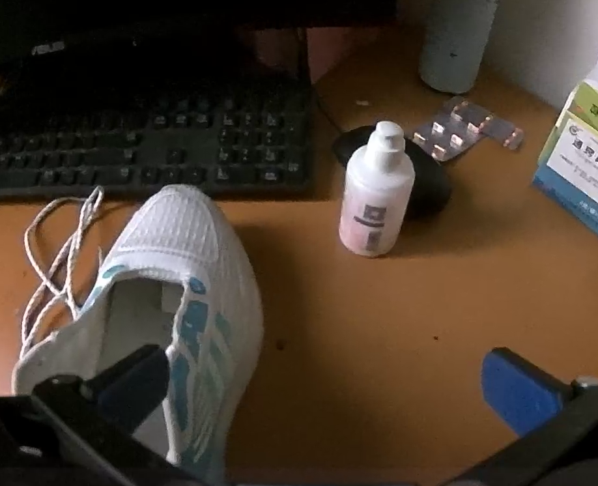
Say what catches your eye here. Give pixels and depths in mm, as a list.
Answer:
- pink pump bottle [376, 192]: 302 mm

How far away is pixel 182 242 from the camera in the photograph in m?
0.287

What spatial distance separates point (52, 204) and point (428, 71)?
0.386 meters

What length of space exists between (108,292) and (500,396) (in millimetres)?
214

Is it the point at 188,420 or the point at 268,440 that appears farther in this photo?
the point at 268,440

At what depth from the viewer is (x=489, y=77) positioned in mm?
509

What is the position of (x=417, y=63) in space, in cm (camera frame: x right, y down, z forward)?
(13.3, -20.3, 51.2)

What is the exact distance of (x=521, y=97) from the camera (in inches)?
19.27

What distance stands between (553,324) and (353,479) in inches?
7.36

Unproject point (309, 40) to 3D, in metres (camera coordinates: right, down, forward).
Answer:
(0.009, -0.192, 0.437)

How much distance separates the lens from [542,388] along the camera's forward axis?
97 millimetres

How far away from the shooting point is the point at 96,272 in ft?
1.135

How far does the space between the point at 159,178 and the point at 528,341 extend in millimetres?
307

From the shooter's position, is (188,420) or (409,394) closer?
(188,420)

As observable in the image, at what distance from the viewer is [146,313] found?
0.300m

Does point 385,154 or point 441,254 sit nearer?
point 385,154

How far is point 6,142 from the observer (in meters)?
0.392

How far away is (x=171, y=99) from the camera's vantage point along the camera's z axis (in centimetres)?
41.8
